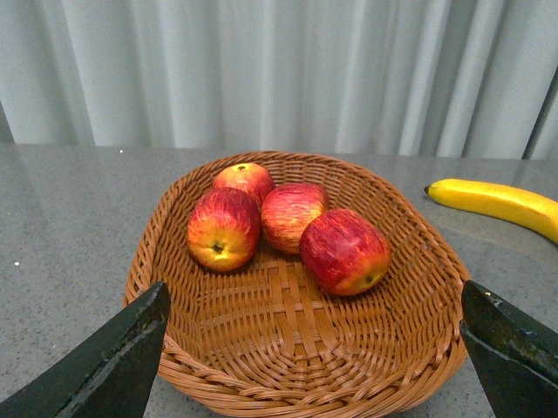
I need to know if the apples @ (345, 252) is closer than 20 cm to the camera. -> no
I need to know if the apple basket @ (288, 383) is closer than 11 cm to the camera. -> no
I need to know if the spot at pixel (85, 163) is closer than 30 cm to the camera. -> no
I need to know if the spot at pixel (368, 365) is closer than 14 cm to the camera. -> no
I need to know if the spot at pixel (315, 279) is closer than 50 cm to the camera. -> yes
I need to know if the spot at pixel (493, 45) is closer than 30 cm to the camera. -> no
